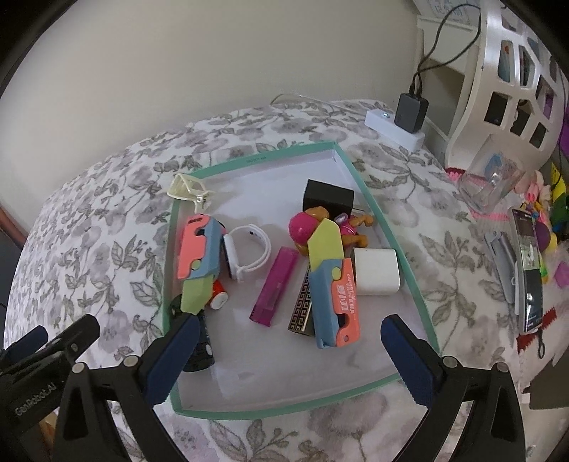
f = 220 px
Which has more distance from the camera: the black box at (328,197) or the black charger at (408,114)? -> The black charger
Give me the depth of the cream clip at (186,190). Roughly is fine. -> Approximately 24 cm
need distance the spot at pixel (220,402) to the pink-and-blue toy knife at (198,256)
Roughly is fine. -> Approximately 14 cm
distance camera the orange-and-blue toy knife at (335,291)
Roughly is fine. -> Approximately 16 cm
How much distance separates the camera from the spot at pixel (274,423)? Roughly is fine. -> Approximately 15 cm
From where this photo was taken, how far away is the pink-and-blue toy knife at (198,256)? Roughly is fine. -> Approximately 19 cm
Let me know the depth of the shallow green-rimmed tray at (401,263). Roughly is fine. -> Approximately 19 cm
